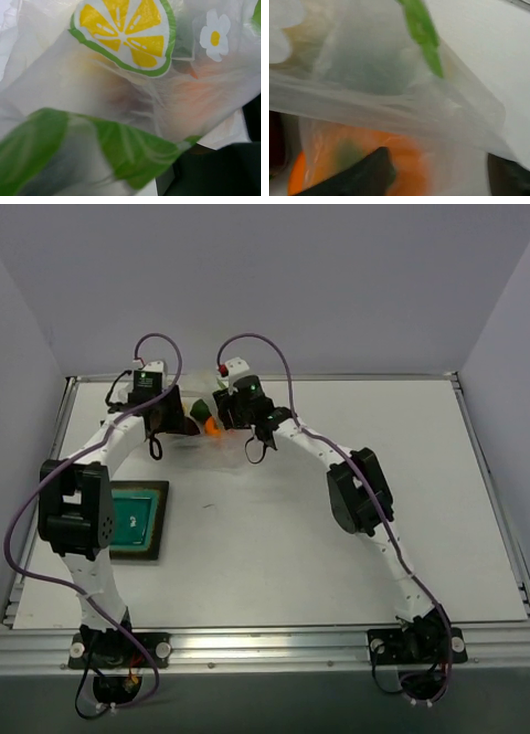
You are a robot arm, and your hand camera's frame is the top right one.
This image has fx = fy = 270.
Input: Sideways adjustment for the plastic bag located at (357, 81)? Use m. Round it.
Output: left 0.06 meters
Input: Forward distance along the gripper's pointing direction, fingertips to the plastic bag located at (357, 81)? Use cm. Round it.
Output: 7 centimeters
